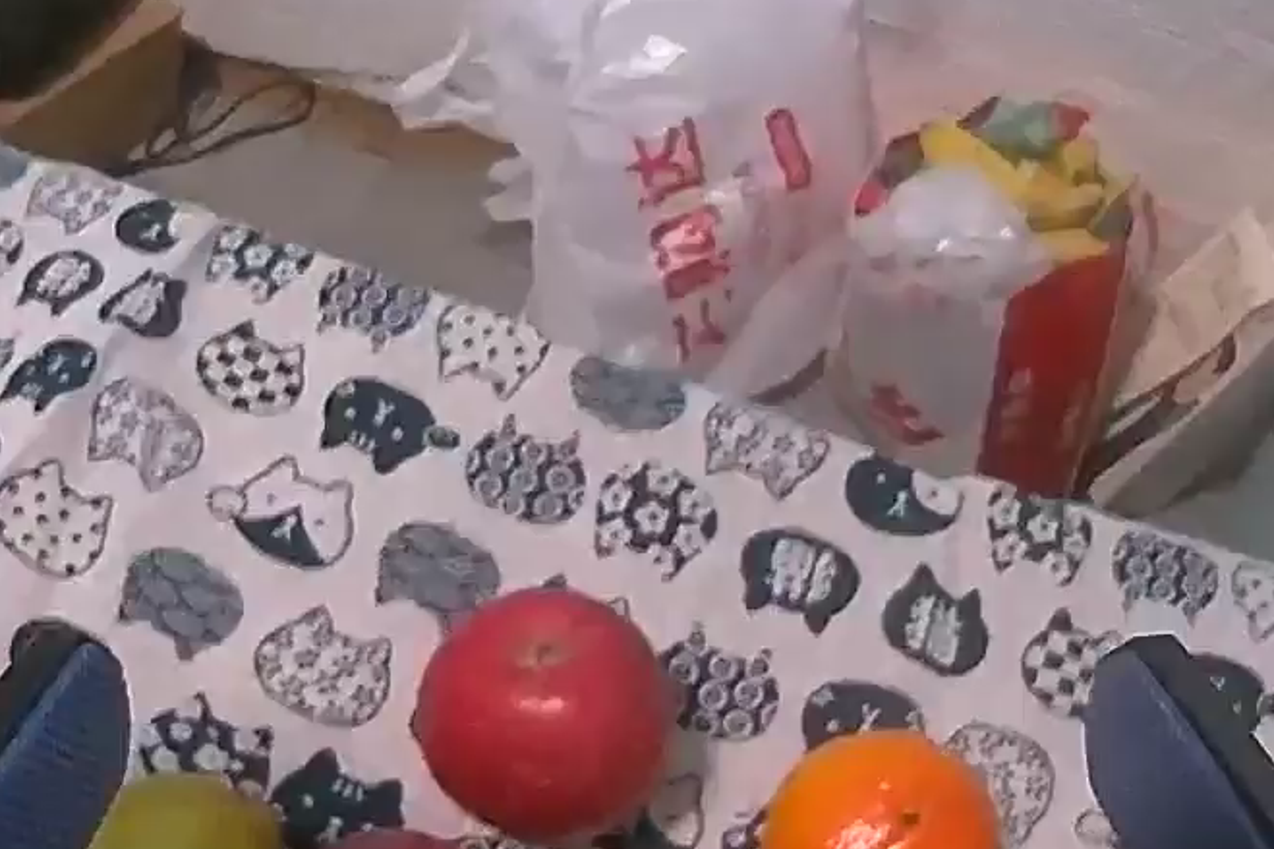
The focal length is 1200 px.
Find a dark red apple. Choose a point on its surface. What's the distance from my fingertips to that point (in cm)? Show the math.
Where the fingertips would meet: at (620, 649), depth ≈ 12.9 cm
Dark red apple: at (548, 704), depth ≈ 29.5 cm
Ahead = object depth − fingertip depth = 29.5 − 12.9 = 16.6 cm
Right of the fingertips ≈ -1.7 cm
Down from the fingertips ≈ 6.2 cm
Total distance = √(ahead² + right² + down²) = √(16.6² + (-1.7)² + 6.2²) = 17.8 cm
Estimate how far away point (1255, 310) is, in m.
0.730
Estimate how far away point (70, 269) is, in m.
0.439
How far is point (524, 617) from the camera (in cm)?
31.7
